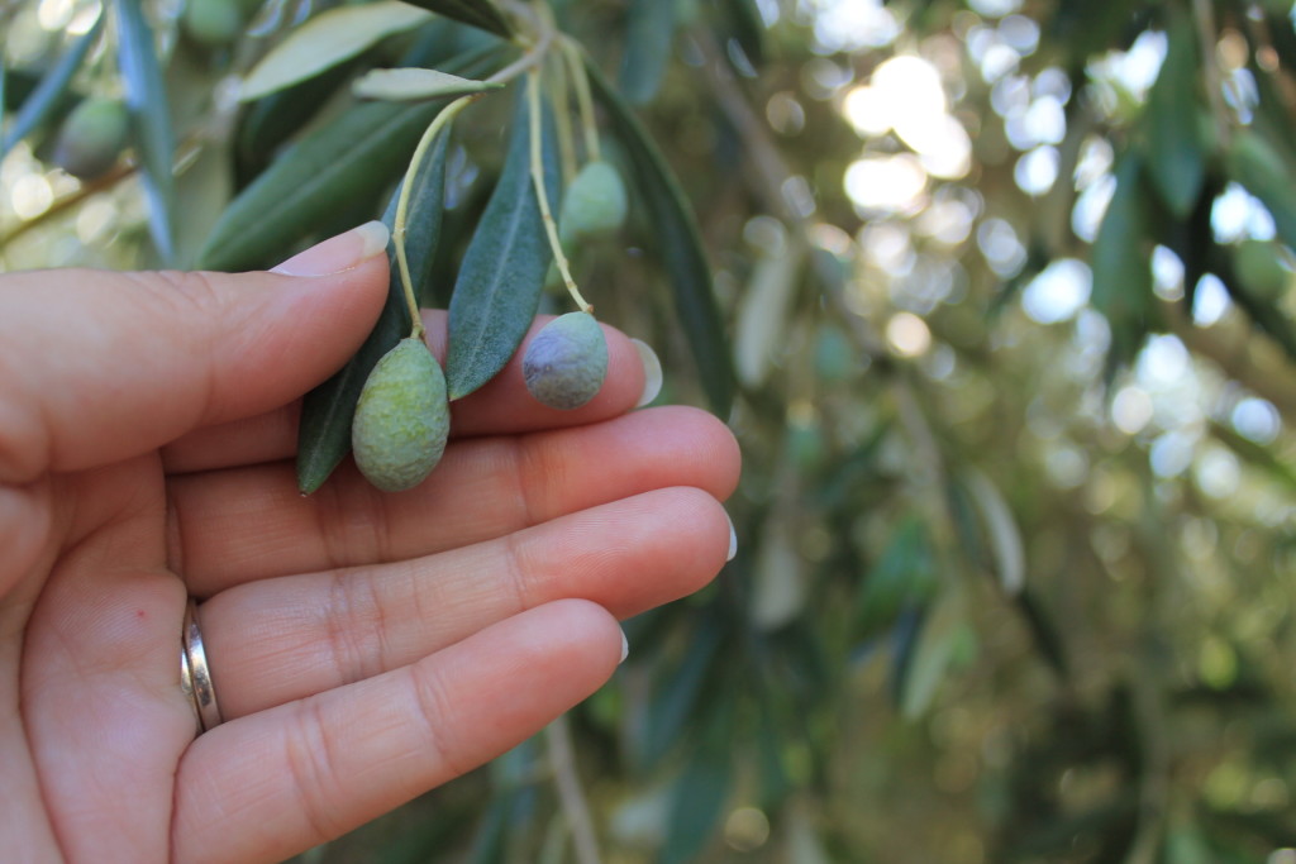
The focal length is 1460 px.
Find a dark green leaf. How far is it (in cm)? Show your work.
Position in the image: (385, 333)
Endpoints: (303, 491), (447, 128)
Size in pixels = sqrt((447 - 303)^2 + (491 - 128)^2) = 391 px
True size: about 5.4 cm
Depth = focal length * true size / size in pixels = 1460 * 5.4 / 391 = 20.2 cm
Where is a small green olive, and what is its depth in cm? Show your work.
Position in the image: (400, 419)
Endpoints: (389, 491), (415, 338)
Size in pixels = sqrt((415 - 389)^2 + (491 - 338)^2) = 155 px
True size: about 2.0 cm
Depth = focal length * true size / size in pixels = 1460 * 2.0 / 155 = 18.8 cm
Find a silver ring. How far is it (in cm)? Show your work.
Position in the image: (198, 671)
Endpoints: (190, 597), (208, 730)
Size in pixels = sqrt((208 - 190)^2 + (730 - 597)^2) = 134 px
True size: about 2.1 cm
Depth = focal length * true size / size in pixels = 1460 * 2.1 / 134 = 22.9 cm
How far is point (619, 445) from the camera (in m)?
0.224
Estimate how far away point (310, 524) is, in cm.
23.1
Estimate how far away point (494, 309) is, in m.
0.199
